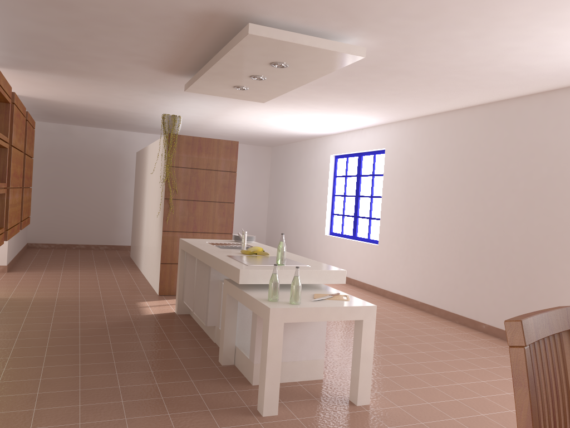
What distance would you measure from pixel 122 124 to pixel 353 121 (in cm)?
458

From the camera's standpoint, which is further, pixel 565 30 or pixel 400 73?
pixel 400 73

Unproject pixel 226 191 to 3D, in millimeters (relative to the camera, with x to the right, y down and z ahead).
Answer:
(-756, -290, 6359)

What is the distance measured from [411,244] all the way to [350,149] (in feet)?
7.45

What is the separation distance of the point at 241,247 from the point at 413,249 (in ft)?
8.74

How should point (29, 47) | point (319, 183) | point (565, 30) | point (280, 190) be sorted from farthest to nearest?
1. point (280, 190)
2. point (319, 183)
3. point (29, 47)
4. point (565, 30)

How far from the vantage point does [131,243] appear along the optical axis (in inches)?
373

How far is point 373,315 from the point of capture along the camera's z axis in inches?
125

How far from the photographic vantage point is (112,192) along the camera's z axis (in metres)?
10.3

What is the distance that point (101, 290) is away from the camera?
20.4 ft

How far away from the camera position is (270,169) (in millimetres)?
11573

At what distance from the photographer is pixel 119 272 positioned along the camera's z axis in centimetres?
764

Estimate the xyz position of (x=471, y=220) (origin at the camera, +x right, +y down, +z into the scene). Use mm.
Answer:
(2113, 73, 5602)

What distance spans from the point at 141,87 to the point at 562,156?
4.58 metres

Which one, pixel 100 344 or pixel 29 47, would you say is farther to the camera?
pixel 29 47

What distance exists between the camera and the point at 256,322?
3.37 meters

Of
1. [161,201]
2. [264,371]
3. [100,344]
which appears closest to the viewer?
[264,371]

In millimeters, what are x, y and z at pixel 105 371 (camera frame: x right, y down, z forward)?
(-1256, 1104, 3453)

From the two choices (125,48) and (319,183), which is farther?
(319,183)

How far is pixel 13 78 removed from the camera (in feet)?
19.1

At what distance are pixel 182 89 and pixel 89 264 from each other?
3901mm

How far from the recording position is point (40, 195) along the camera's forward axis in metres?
9.78

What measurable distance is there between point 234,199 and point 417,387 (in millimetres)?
3577
